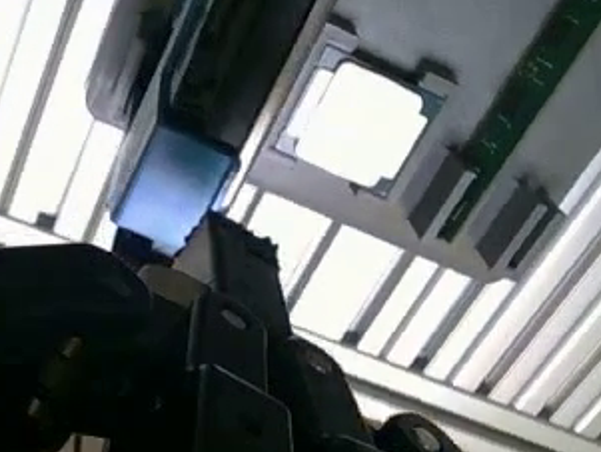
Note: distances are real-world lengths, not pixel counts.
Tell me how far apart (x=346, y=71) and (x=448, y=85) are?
0.042m

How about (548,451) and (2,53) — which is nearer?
(2,53)

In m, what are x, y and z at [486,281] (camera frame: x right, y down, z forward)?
(0.085, 0.026, 0.378)

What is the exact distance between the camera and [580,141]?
1.143 ft

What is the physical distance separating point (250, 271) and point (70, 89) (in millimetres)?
205

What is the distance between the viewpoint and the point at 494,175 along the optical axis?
32.6cm

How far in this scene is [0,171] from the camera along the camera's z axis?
335mm

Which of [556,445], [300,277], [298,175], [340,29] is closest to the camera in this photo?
[340,29]

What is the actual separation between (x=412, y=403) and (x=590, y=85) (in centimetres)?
17.9

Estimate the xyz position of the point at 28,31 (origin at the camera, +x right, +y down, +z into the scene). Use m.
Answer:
(-0.108, -0.077, 0.310)

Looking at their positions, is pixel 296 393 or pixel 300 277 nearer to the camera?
pixel 296 393

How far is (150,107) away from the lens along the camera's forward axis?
18.2 cm

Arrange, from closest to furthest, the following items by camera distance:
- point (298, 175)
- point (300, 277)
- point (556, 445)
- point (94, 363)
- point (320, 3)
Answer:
point (94, 363), point (320, 3), point (298, 175), point (300, 277), point (556, 445)

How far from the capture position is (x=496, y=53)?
1.068ft

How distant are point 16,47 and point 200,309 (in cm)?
23.3

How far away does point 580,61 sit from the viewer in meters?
0.328

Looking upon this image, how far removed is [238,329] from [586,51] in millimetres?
253

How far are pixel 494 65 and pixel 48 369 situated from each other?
0.266 meters

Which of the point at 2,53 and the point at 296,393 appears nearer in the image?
the point at 296,393

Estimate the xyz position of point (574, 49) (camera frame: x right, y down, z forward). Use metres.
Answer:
(0.098, -0.064, 0.310)

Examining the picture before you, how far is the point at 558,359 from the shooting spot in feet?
1.354

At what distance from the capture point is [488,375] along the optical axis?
0.416 m

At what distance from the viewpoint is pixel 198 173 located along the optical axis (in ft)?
0.570
